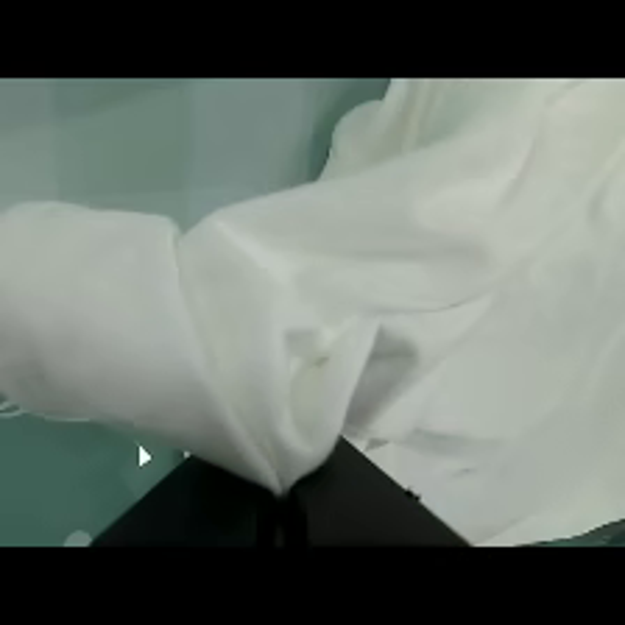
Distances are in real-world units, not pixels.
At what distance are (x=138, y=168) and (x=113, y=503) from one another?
115 millimetres

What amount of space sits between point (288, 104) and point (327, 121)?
0.69 inches

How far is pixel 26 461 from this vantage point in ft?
0.681

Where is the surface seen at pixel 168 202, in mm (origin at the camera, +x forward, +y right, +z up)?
(206, -38, 37)

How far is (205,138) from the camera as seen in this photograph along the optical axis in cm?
20.6

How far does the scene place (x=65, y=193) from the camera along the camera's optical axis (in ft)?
0.612

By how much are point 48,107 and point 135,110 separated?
0.024 m

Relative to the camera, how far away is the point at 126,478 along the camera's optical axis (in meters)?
0.232

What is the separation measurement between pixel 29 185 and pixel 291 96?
88mm

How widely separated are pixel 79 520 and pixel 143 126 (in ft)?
0.430

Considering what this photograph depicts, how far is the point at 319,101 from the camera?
22.5cm

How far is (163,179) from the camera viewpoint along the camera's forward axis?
0.664 feet

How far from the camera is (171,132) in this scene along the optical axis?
0.199 meters

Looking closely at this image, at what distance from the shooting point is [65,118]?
18.0 cm

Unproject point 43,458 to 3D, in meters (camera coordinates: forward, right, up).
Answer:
(0.211, -0.078, -0.043)

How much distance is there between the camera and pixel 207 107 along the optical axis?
0.203 m

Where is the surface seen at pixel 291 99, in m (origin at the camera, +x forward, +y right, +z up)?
(0.219, 0.000, 0.073)
